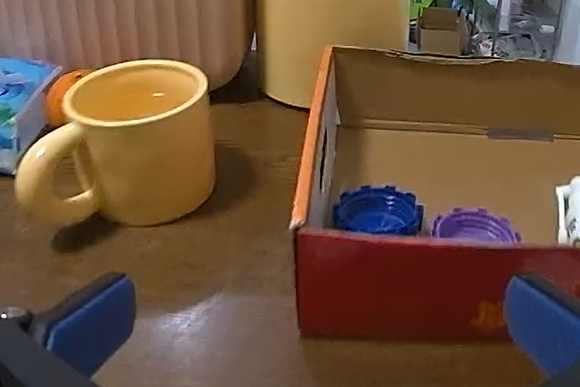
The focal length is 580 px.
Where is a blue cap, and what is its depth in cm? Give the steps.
Pixel: (376, 212)
Opposite edges: (334, 206), (422, 212)
Size in the image = sqrt((422 - 334)^2 + (212 - 206)^2) = 88 px
True size ≈ 5.4 cm
Depth = focal length * true size / size in the image = 580 * 5.4 / 88 = 35.6 cm
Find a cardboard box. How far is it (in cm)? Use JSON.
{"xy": [430, 288], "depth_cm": 26.2}
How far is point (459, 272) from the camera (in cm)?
25.5
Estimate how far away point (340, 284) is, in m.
0.265
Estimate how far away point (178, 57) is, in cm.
48.7
